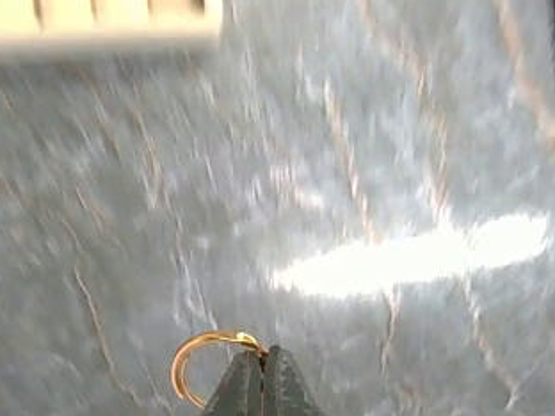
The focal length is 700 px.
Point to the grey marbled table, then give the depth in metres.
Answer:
[404, 120], 0.224 metres

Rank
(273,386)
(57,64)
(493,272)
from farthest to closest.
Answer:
(493,272) > (57,64) > (273,386)

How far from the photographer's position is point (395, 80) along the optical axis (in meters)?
0.223

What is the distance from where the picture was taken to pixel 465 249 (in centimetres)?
23.0

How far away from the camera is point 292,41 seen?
21.8 centimetres

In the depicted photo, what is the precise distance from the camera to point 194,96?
216 millimetres

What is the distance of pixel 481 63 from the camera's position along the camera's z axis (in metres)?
0.226

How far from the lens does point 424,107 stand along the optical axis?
0.225m

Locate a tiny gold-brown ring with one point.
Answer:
(205, 365)

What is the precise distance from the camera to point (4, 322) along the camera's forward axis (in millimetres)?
215

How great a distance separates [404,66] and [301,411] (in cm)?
14.2

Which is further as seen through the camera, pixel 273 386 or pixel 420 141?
pixel 420 141

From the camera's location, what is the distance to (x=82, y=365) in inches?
8.61

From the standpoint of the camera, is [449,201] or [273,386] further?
[449,201]

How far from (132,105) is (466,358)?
0.448 feet

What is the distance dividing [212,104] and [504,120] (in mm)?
93

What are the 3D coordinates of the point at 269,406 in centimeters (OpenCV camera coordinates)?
(-0.1, 3.2, 11.2)

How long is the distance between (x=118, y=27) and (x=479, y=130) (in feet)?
0.379

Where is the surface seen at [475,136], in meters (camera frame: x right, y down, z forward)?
(0.063, -0.023, 0.227)
